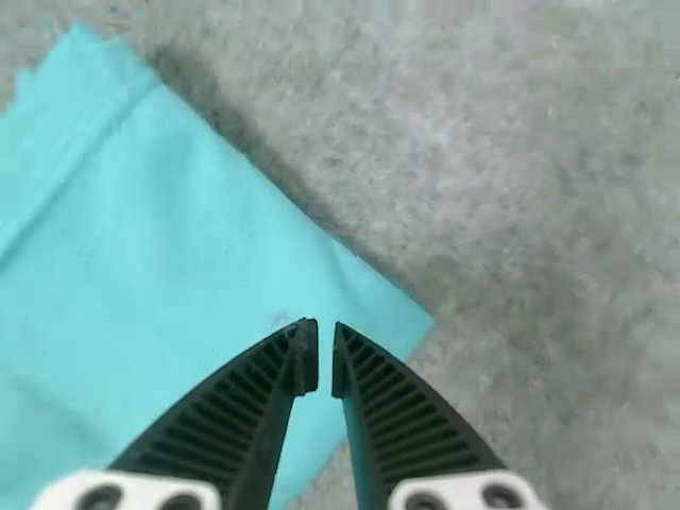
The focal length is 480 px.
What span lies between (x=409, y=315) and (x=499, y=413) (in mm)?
61

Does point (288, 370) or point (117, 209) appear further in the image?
point (117, 209)

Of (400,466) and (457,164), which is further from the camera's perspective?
(457,164)

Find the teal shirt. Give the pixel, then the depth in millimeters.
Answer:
(160,296), 190 millimeters

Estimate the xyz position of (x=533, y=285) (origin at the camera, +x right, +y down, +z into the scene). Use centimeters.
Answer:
(7.9, 1.3, 20.8)

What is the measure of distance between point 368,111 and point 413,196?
1.54 inches

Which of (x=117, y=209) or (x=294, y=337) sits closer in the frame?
(x=294, y=337)

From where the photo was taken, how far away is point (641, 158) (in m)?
0.209

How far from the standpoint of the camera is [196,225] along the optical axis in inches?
7.47

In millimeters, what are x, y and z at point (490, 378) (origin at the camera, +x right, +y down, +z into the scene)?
(61, 54, 210)

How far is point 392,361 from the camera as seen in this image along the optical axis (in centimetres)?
11.3

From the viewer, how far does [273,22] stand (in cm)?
18.7

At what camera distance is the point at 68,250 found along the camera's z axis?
0.185m

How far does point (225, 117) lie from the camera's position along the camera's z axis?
18.8 centimetres

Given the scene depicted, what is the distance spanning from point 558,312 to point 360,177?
0.343 feet

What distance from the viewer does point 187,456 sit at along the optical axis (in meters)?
0.083

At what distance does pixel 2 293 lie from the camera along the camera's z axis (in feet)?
0.604

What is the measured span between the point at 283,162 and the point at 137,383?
10.6cm
